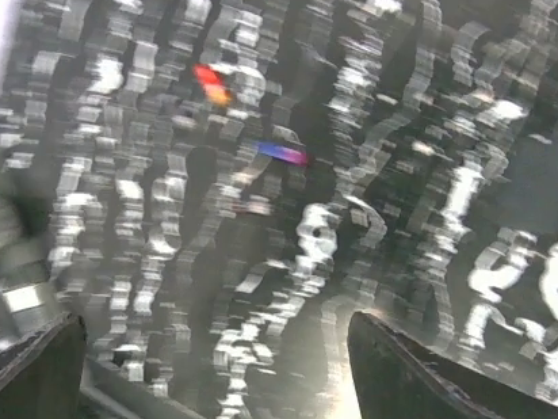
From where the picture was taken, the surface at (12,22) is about 71 centimeters away.
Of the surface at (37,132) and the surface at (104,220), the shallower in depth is the surface at (104,220).
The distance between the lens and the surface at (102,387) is 51 centimeters.
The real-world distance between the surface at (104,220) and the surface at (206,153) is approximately 14 centimeters.
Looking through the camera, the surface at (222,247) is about 46 centimeters away.
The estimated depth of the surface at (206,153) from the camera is 49 centimeters.
